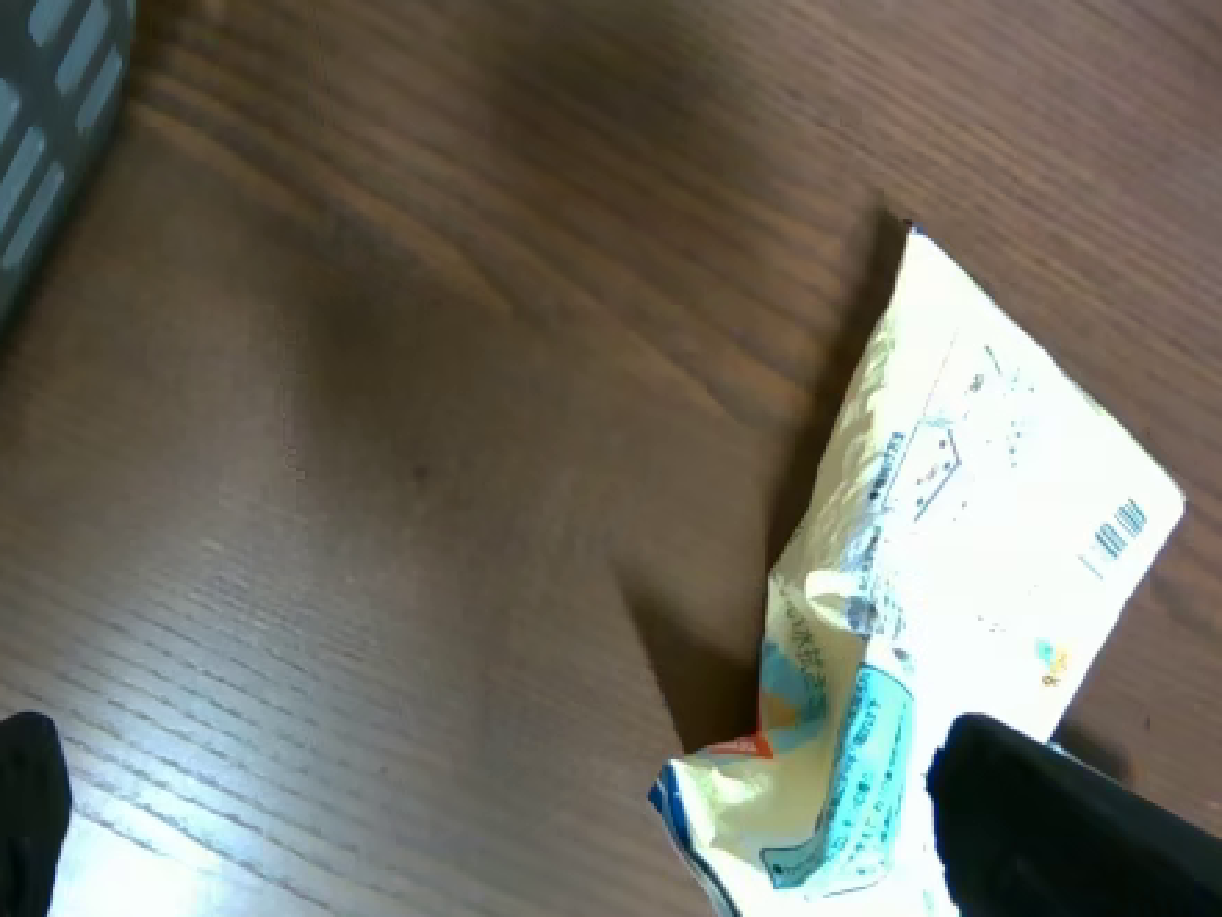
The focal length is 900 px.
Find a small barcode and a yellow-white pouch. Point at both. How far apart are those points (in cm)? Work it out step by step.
Small barcode: at (1123, 527), depth ≈ 26.3 cm
Yellow-white pouch: at (993, 516), depth ≈ 24.8 cm
Difference across the image ≈ 4.7 cm
Depth difference = 26.3 - 24.8 = 1.5 cm
Straight-line distance = √(difference across the image² + depth difference²) = √(4.7² + 1.5²) = 4.9 cm
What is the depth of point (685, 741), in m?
0.277
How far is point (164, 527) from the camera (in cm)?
25.4
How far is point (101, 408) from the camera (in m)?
0.253
